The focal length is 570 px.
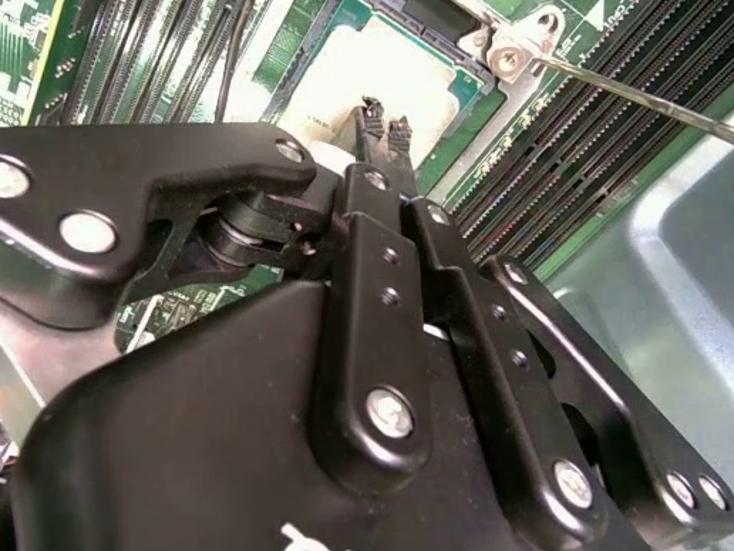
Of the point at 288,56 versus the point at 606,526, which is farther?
the point at 288,56

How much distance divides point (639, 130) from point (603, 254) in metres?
0.04

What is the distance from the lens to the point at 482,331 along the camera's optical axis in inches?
3.81

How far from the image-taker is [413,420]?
70mm

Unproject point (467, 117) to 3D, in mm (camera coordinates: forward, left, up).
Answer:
(167, -29, 46)

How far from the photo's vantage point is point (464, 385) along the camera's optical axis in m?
0.09

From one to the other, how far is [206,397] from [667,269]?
0.493ft

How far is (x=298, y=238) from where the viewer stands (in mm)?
121

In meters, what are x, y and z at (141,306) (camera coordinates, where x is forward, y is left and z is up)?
(0.211, 0.086, -0.012)

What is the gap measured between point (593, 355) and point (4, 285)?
0.11m

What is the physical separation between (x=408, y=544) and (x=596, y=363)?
6.8cm

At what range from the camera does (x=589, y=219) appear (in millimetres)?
191

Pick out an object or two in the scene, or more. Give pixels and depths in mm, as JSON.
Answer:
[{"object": "thin locking lever", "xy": [645, 101], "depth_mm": 118}]

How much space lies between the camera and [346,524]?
0.06m

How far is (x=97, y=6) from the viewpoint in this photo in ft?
0.45

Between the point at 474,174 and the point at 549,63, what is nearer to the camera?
the point at 549,63

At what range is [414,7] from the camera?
0.15 m

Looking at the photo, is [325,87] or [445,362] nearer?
[445,362]
